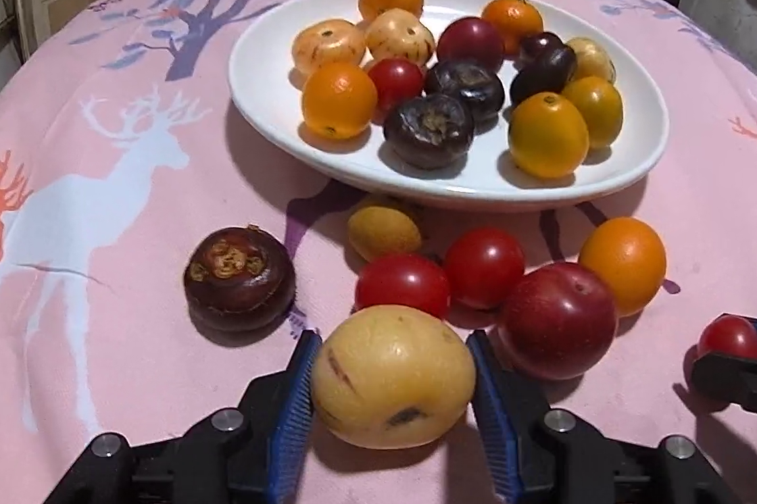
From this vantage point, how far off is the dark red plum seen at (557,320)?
Somewhere near 11.1cm.
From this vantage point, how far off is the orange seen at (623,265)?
Somewhere near 13.4cm.
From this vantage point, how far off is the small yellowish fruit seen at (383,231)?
Somewhere near 14.8cm.
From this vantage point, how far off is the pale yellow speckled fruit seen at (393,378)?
Somewhere near 9.1cm.
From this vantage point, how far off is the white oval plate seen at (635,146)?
Somewhere near 18.7cm.
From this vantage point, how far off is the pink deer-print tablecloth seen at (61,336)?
Somewhere near 12.1cm.
